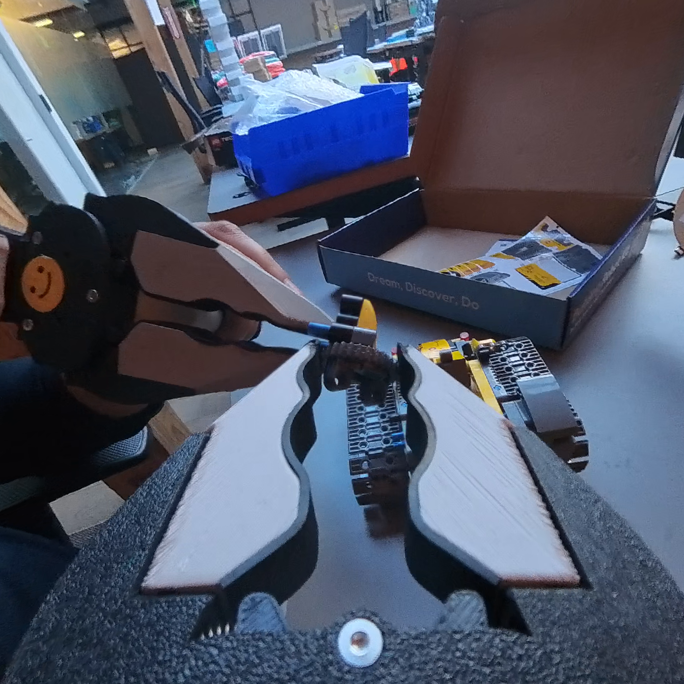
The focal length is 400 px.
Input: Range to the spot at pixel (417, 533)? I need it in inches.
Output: Roughly 2.6 in from the viewpoint.
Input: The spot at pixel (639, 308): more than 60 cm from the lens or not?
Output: No
